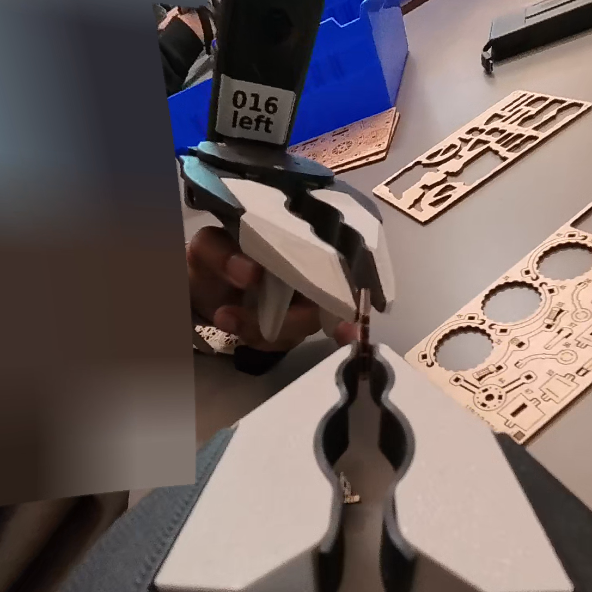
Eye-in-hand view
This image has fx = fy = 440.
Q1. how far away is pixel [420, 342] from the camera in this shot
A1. That's 10.1 in.

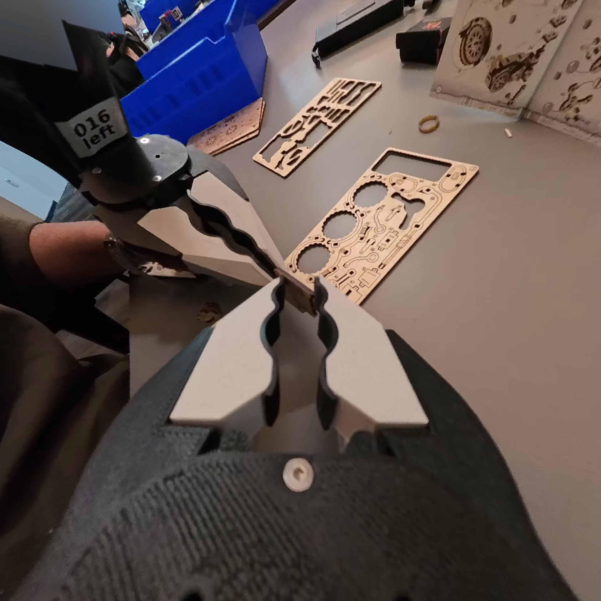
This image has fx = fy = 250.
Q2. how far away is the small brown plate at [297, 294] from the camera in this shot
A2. That's 6.4 in.

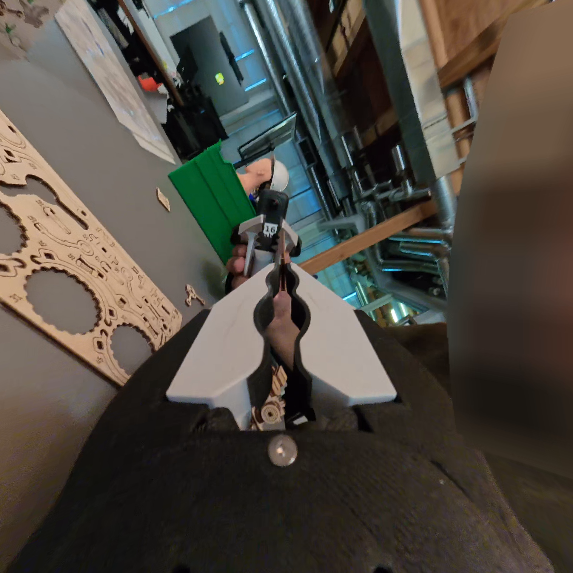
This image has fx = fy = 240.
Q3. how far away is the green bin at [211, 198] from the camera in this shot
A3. That's 16.4 in.

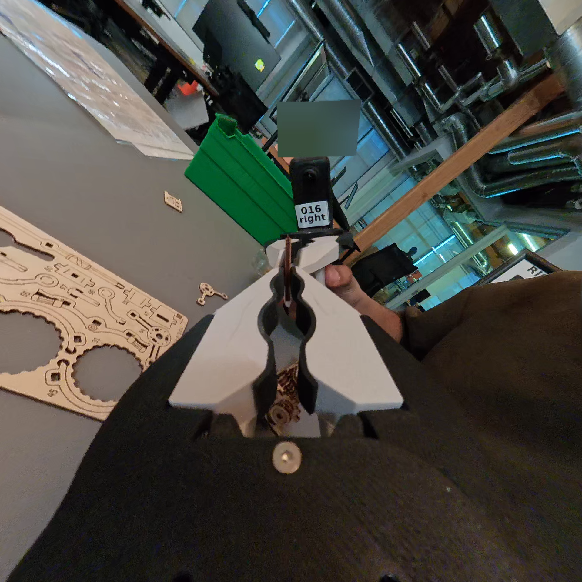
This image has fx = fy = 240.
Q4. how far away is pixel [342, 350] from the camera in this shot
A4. That's 3.1 in.

